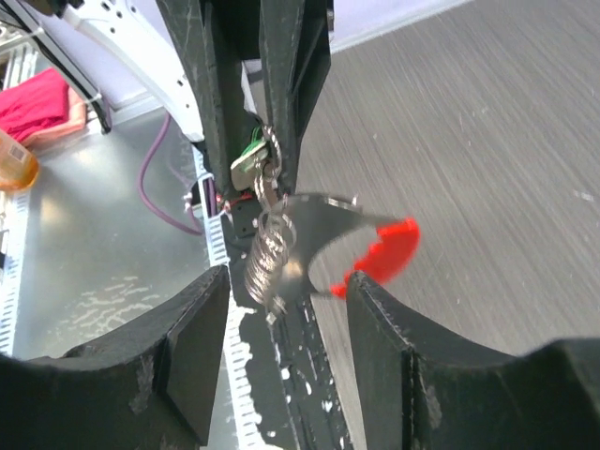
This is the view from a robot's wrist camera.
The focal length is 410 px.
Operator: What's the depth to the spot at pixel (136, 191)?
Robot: It's about 0.70 m away.
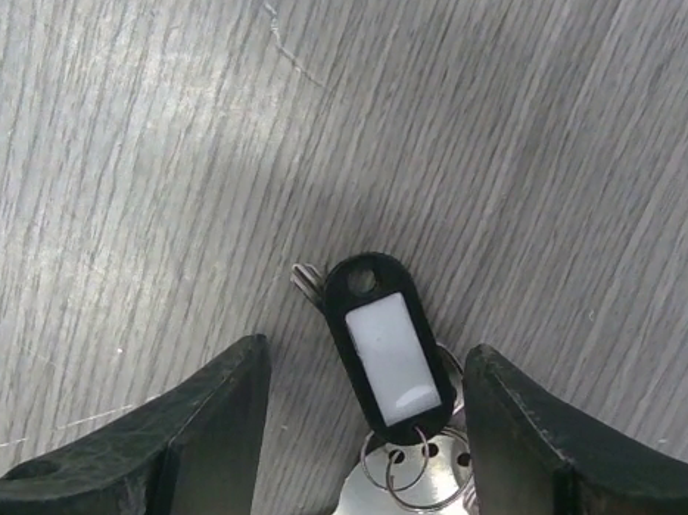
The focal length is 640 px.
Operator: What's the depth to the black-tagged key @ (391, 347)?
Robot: It's about 0.15 m away.
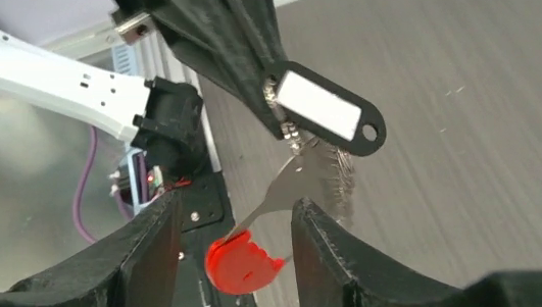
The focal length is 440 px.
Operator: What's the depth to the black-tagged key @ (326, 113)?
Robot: It's about 0.15 m away.
